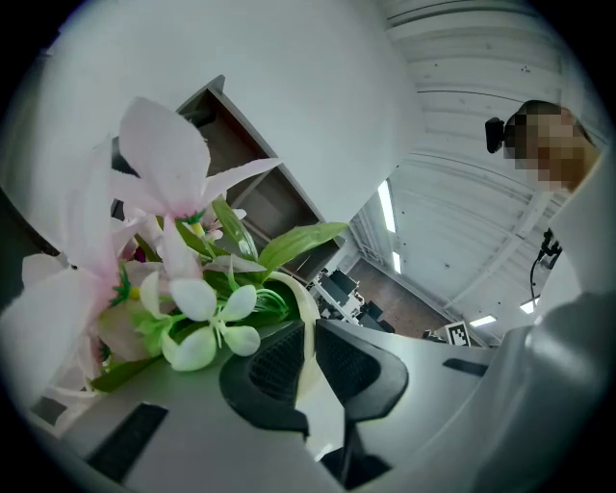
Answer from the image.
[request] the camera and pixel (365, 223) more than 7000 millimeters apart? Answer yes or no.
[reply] No.
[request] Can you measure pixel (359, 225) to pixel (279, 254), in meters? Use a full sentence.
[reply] Between pixel (359, 225) and pixel (279, 254), the distance is 4.305 meters.
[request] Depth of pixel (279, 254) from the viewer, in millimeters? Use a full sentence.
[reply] Pixel (279, 254) sits 110 millimeters from the camera.
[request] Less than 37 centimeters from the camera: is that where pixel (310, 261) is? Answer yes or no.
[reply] No.
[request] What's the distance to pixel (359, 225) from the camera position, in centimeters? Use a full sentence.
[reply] Seen from the camera, pixel (359, 225) lies at a depth of 409.0 centimeters.
